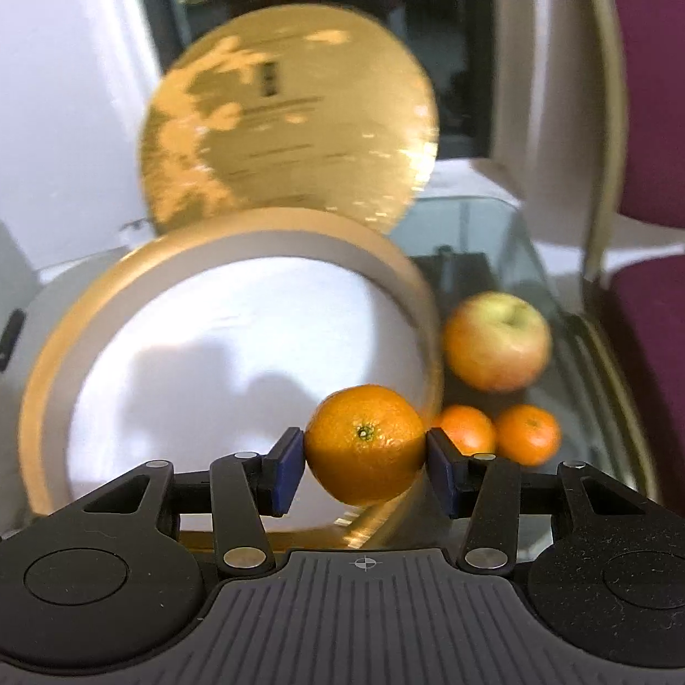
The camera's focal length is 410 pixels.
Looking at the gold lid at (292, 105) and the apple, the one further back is the gold lid.
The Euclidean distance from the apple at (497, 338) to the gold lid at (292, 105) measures 34.6 cm.
